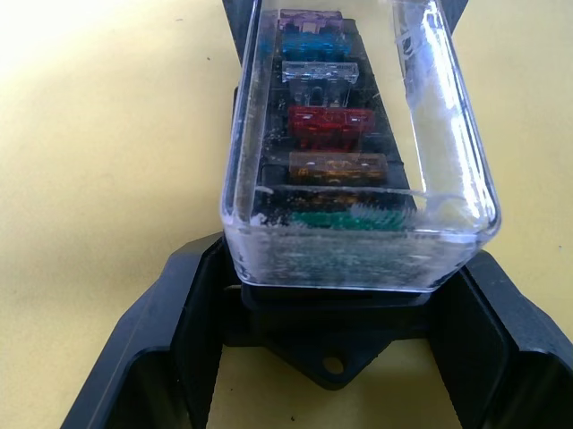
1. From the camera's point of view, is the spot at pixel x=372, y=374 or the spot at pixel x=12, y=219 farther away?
spot at pixel x=12, y=219
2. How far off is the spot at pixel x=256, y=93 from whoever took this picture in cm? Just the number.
8
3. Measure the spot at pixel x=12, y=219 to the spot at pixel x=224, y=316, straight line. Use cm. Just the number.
9
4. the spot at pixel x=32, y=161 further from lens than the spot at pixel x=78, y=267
yes
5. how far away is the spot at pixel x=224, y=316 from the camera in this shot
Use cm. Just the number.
8
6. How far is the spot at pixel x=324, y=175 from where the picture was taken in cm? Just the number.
7
